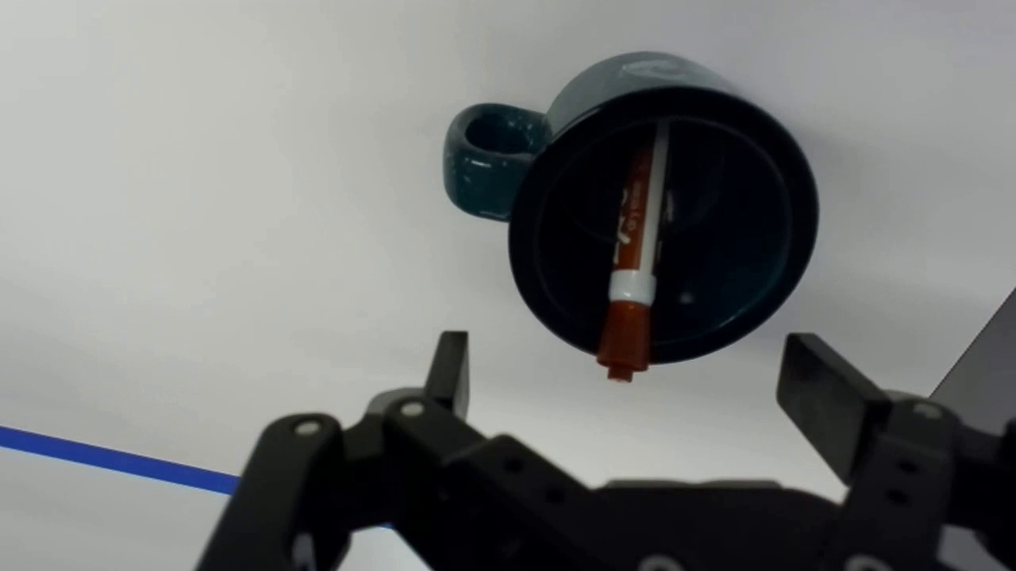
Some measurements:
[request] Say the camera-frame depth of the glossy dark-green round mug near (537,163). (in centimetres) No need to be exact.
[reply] Roughly 20 centimetres from the viewpoint.
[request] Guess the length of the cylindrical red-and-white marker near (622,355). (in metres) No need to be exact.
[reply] It comes to about 0.09 metres.
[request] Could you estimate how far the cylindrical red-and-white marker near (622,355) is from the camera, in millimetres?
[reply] Looks like 216 millimetres.
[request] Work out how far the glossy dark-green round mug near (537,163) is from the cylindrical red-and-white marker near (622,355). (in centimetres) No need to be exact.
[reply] It's about 8 centimetres.
